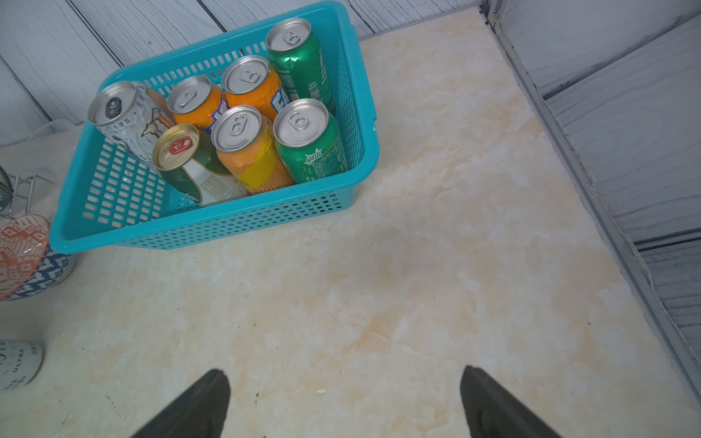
Q: The white can at (122,113) is the target. How far do I shift sideways and vertically to align in cm?
A: left 21.6, up 7.9
Q: What is the depth value of the white can at (122,113) in cm? Number only.
A: 23.5
Q: I want to know the distance between the gripper fingertips and the green-and-cream can at (190,166). Report lengths in cm. Number only.
A: 24.2
